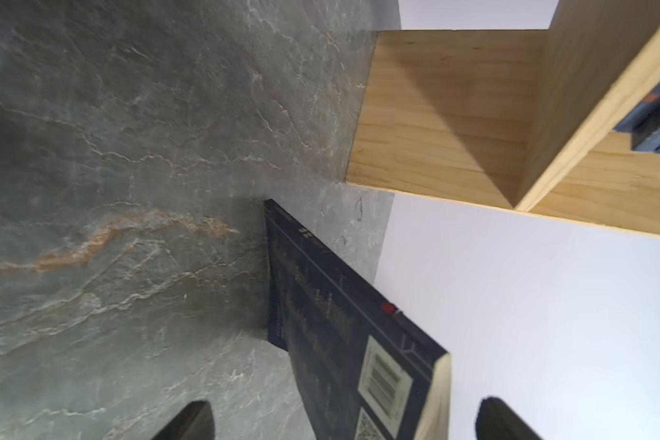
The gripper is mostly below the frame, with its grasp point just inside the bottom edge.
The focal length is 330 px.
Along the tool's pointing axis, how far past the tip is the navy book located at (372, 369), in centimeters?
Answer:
5.1cm
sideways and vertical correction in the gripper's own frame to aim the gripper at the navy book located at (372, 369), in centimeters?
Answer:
Right 1.8cm and down 3.7cm
